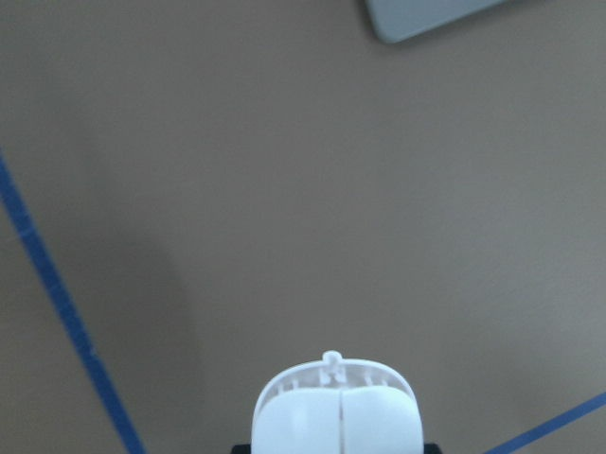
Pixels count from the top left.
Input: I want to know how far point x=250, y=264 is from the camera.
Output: 0.261 meters
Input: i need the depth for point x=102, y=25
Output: 0.227 meters
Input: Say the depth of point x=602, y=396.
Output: 0.322 meters
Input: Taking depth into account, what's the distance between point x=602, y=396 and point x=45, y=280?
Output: 0.384 meters
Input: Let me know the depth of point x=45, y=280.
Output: 0.243 meters
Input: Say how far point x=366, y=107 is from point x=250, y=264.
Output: 0.115 meters
